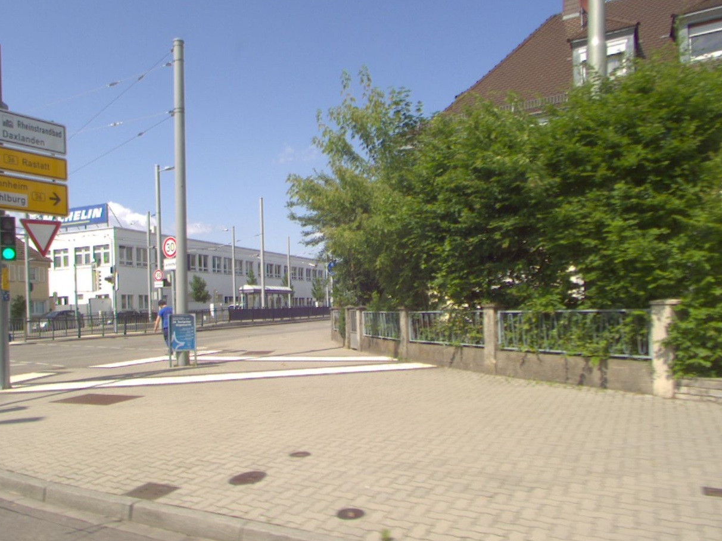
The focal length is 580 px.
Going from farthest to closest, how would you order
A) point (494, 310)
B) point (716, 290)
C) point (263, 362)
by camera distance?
point (263, 362) → point (494, 310) → point (716, 290)

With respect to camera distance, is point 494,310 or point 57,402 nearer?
point 57,402

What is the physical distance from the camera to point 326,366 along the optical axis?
13.0 m

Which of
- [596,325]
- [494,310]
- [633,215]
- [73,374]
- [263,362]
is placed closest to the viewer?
[633,215]

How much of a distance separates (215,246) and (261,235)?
38921 millimetres

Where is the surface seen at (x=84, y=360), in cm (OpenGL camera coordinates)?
(-811, -253, -1622)

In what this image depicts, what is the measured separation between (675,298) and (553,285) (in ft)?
5.71

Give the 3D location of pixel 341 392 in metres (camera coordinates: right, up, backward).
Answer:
(-0.33, -1.87, -9.24)

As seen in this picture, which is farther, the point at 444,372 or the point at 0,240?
the point at 0,240

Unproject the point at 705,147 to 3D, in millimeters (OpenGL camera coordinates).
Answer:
(4481, 1522, -8405)

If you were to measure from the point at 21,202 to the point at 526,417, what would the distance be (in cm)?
951

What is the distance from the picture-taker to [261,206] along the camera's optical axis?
137 feet

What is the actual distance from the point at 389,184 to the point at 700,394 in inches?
309

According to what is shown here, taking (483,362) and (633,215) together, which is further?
(483,362)

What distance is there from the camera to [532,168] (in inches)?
341

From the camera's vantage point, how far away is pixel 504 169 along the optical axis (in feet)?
30.7

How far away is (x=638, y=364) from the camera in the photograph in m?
8.50

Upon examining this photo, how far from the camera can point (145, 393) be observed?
31.2ft

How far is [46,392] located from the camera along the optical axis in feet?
32.0

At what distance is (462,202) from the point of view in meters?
10.6

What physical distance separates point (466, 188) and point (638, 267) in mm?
3281

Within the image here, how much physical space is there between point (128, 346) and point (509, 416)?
59.2 feet

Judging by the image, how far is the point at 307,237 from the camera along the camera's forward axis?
18.4 metres
